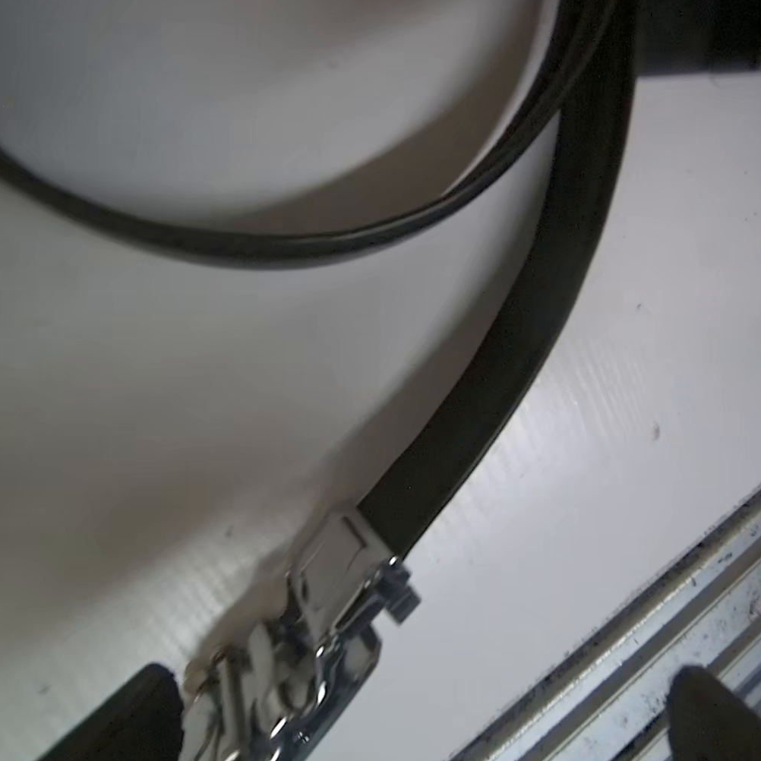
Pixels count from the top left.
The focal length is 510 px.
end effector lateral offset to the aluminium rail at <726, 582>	right: 12.1 cm
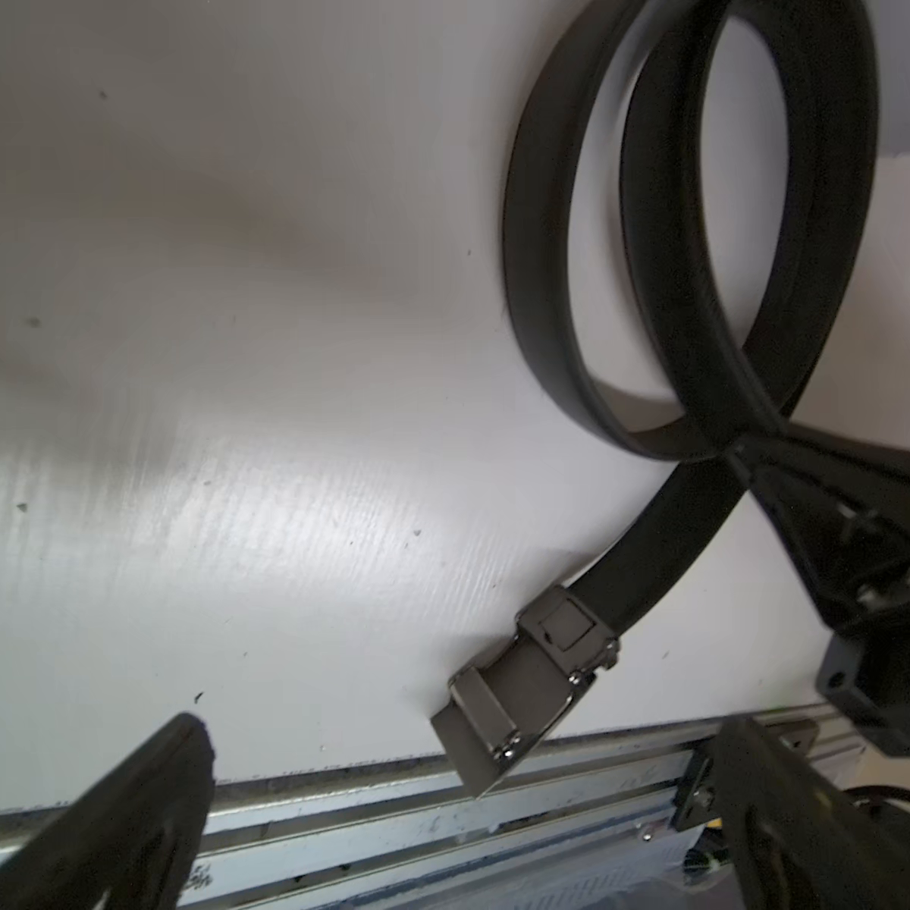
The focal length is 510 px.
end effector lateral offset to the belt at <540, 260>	right: 2.4 cm
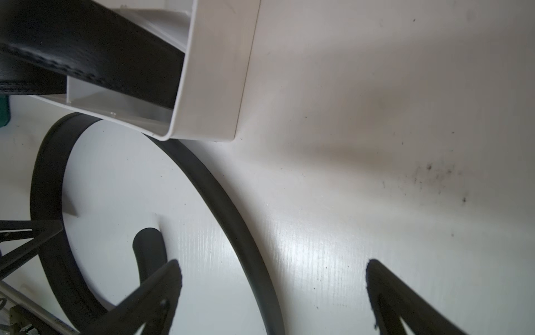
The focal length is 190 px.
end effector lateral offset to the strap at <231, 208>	left: 4.0 cm
